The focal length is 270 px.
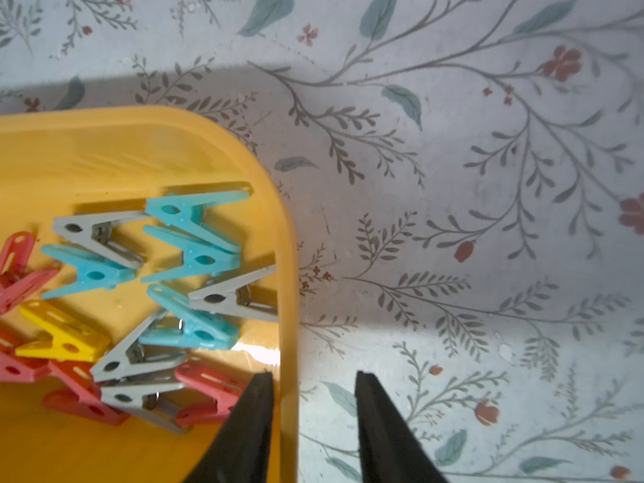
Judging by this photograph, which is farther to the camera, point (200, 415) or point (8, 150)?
point (200, 415)

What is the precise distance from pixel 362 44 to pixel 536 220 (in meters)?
0.122

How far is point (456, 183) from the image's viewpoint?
141mm

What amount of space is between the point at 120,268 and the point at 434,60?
0.654 feet

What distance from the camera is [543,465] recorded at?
0.145m

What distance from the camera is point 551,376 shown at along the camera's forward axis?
142 millimetres

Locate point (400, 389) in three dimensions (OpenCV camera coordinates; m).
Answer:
(0.043, 0.075, 0.151)

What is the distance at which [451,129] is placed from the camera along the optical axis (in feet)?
0.456

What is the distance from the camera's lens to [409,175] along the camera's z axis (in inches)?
5.62

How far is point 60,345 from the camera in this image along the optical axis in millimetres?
154

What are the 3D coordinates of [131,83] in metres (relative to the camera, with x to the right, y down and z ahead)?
(-0.114, -0.088, 0.156)

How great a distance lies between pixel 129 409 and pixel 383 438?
0.156 meters

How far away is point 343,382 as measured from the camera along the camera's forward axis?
15.4cm

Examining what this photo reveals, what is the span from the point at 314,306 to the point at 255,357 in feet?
0.147

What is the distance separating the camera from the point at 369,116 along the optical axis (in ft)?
0.469

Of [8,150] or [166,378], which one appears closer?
[8,150]

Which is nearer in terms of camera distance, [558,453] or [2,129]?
[2,129]
